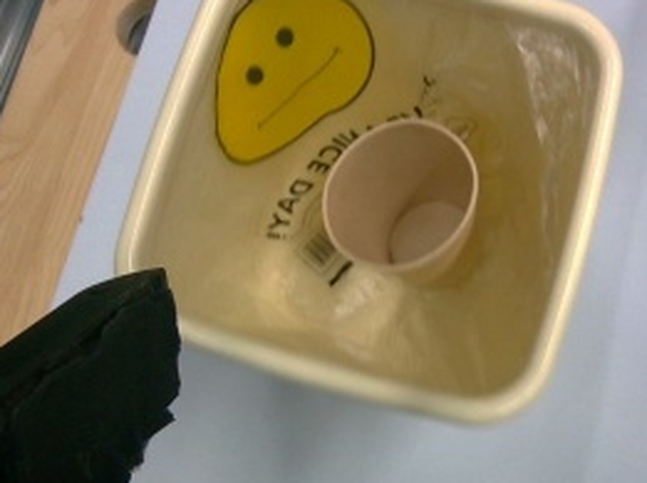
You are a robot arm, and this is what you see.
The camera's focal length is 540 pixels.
### the yellow smiley-face sticker how wide
Options: 109mm | 72mm | 47mm
72mm

### what is distance of the yellow smiley-face sticker to the camera
Options: 946mm | 235mm | 472mm
235mm

